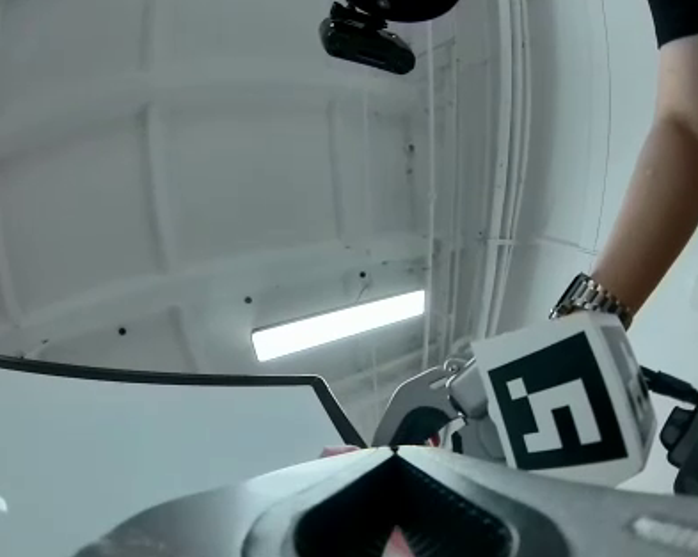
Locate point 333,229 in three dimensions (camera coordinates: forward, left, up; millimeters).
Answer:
(2422, 146, 439)

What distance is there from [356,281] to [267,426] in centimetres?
236.4

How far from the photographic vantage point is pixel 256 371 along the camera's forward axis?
238.6 centimetres

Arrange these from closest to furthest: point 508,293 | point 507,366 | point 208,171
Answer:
1. point 507,366
2. point 208,171
3. point 508,293

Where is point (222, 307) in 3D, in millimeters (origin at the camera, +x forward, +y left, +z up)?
(2172, 1056, -226)

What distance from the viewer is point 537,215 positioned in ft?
6.832

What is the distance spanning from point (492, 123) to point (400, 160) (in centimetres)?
92.6

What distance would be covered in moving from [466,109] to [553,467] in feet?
9.132

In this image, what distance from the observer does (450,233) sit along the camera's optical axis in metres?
2.419

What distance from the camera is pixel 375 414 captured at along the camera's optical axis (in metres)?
2.853

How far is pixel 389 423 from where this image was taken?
0.604ft

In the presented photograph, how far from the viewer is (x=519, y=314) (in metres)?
2.367

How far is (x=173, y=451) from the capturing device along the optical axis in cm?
17.5

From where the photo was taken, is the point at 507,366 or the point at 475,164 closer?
the point at 507,366

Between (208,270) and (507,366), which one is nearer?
(507,366)

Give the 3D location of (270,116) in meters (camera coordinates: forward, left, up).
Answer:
(2.005, 0.639, 1.292)

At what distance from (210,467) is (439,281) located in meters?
2.664

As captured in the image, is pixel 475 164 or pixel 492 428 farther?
pixel 475 164

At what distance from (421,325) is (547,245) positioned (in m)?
1.574

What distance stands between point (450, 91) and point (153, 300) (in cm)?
301.9

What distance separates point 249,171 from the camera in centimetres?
205.2

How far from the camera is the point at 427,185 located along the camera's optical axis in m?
2.699

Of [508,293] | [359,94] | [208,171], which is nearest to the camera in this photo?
[208,171]
